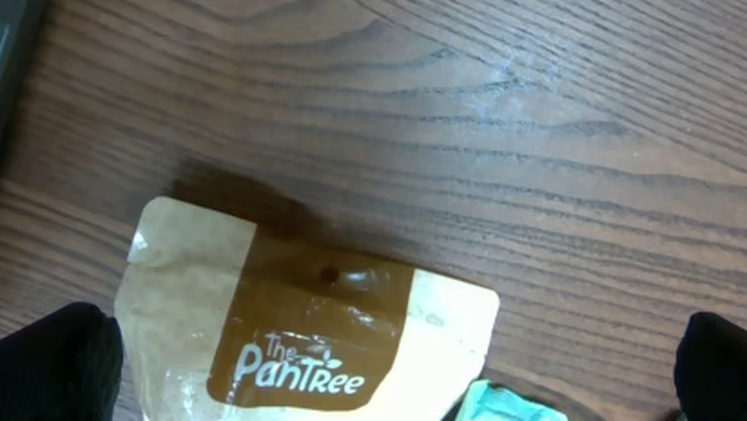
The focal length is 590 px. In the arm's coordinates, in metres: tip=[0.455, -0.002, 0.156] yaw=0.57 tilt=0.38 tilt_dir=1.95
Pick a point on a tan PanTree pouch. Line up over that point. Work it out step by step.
Tan PanTree pouch: pixel (307, 345)
Going straight down, the gripper lands at: (359, 178)
Gap right in the image ≈ -0.020 m
Gap up in the image ≈ -0.059 m
Image right, in the arm's axes = (cos(yaw), sin(yaw)) = (cos(0.57), sin(0.57)) = (0.842, 0.540)
Image up, in the arm's axes = (-sin(yaw), cos(yaw)) = (-0.540, 0.842)
Move = gap right × image right + gap up × image up = -0.020 × (0.842, 0.540) + (-0.059) × (-0.540, 0.842) = (0.015, -0.060) m
Target = tip + move = (0.455, -0.002) + (0.015, -0.060) = (0.470, -0.062) m
Distance to move = √(0.015² + (-0.060)²) = 0.062 m
Lined up to begin with (within 0.02 m)? 0.062 ≥ 0.02, so no
